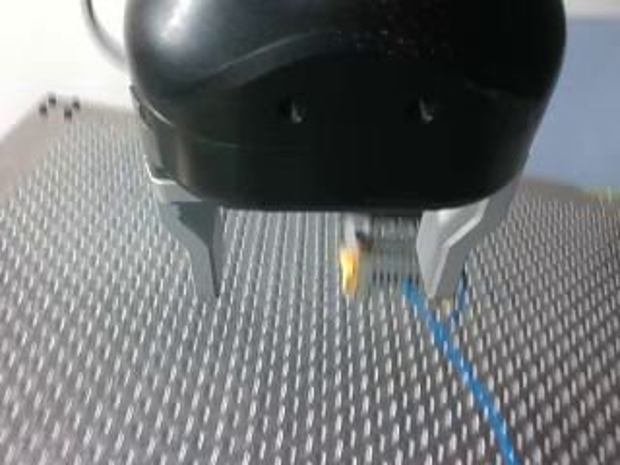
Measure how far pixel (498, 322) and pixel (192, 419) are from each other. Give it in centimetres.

28.6 cm

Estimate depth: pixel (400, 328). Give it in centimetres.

50.0 cm

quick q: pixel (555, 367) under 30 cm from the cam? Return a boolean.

False

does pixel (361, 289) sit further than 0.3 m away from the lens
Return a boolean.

True

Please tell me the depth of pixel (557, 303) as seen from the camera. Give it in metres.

0.568 m

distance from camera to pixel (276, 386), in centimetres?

42.5 cm

